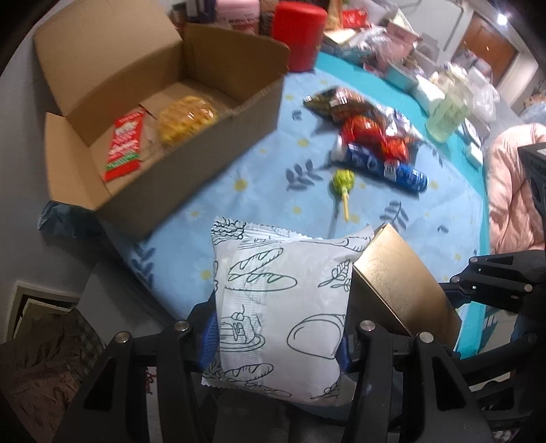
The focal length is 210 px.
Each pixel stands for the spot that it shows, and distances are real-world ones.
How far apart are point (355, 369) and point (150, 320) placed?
51.8 centimetres

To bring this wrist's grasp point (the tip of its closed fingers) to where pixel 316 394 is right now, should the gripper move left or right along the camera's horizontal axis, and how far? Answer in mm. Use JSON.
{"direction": "right", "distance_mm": 18}

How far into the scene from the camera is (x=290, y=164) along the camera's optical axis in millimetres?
242

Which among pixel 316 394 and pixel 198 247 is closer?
pixel 316 394

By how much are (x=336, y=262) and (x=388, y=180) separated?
22.7cm

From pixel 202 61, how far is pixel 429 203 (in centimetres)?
41.1

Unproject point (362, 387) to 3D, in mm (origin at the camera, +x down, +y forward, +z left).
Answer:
(48, 46, -27)

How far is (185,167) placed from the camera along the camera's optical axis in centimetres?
17.2

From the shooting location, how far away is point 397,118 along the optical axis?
0.832 feet

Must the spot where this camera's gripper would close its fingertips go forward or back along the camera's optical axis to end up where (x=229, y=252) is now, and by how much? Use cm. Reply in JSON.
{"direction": "back", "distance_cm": 3.4}

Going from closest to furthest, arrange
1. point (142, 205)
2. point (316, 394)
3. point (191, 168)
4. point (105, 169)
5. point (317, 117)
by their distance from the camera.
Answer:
point (316, 394) → point (142, 205) → point (191, 168) → point (105, 169) → point (317, 117)

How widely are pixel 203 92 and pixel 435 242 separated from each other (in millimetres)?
413

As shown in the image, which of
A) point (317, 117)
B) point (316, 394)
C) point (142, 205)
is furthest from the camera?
point (317, 117)

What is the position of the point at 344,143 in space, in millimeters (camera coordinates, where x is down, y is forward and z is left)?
(-102, 223, -85)

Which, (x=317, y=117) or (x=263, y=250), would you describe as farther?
(x=317, y=117)

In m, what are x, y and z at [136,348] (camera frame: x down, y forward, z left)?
(0.048, 0.062, 0.055)

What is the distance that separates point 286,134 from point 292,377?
26.7 cm

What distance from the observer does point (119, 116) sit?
244 mm

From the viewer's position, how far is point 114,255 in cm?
49.3

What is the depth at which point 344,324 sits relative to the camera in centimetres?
7.2

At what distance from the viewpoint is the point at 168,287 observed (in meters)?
0.180

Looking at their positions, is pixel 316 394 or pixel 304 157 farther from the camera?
pixel 304 157

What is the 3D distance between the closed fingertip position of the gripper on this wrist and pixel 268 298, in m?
0.055

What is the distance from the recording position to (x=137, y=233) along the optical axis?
18.0 cm

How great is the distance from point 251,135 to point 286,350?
0.219 m

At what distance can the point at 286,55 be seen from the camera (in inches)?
6.59

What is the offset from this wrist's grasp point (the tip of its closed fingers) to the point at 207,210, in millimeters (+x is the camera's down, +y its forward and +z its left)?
(-55, 84, 68)
